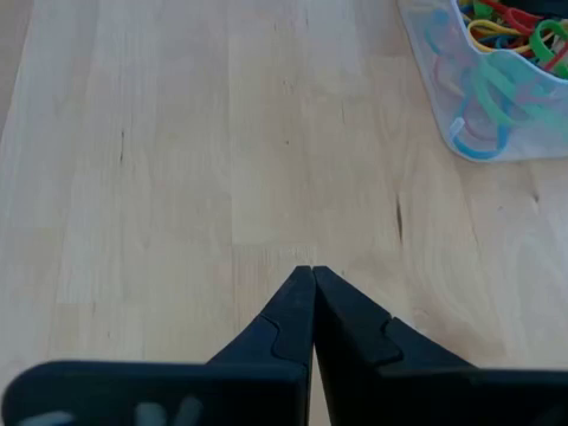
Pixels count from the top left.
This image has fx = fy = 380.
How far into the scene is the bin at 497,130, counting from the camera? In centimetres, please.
24.0 centimetres from the camera.
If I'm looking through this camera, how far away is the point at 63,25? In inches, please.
Looks like 10.3 inches.
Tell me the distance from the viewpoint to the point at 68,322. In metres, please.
That's 0.188 metres.
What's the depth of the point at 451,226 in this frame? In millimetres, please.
The point at 451,226 sits about 227 millimetres away.
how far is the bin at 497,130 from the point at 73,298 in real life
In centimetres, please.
Around 26.2 centimetres.
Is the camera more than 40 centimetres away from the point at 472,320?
no
